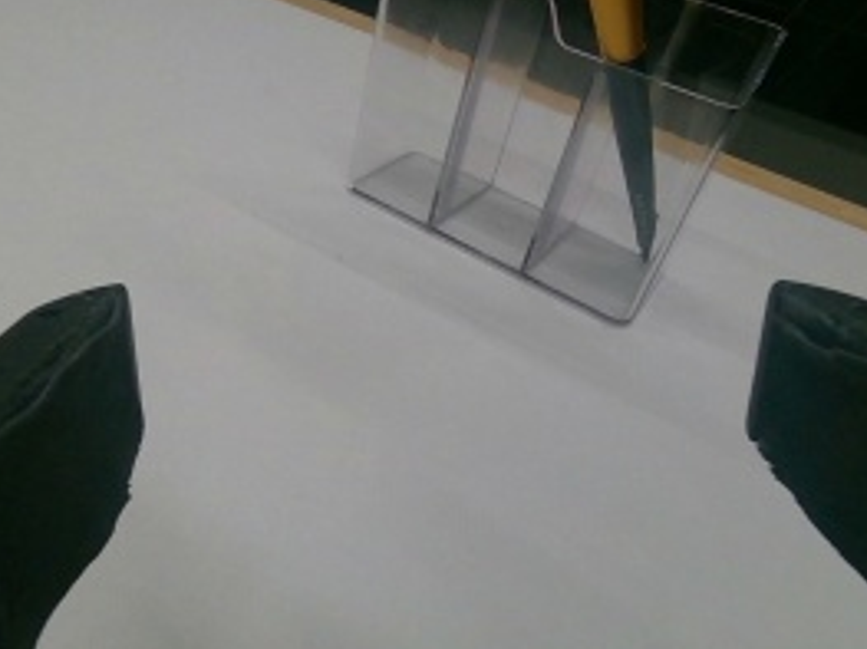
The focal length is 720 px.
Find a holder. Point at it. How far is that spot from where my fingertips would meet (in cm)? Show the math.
Where the fingertips would meet: pixel (437, 311), depth ≈ 11.2 cm
Holder: pixel (535, 146), depth ≈ 24.7 cm
Ahead = object depth − fingertip depth = 24.7 − 11.2 = 13.5 cm
Right of the fingertips ≈ 4.4 cm
Down from the fingertips ≈ -4.9 cm
Distance = √(ahead² + right² + down²) = √(13.5² + 4.4² + (-4.9)²) = 15.0 cm
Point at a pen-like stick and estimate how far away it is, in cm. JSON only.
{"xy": [621, 21], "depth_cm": 21.0}
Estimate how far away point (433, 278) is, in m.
0.264
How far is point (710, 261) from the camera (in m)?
0.318
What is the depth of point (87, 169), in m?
0.277
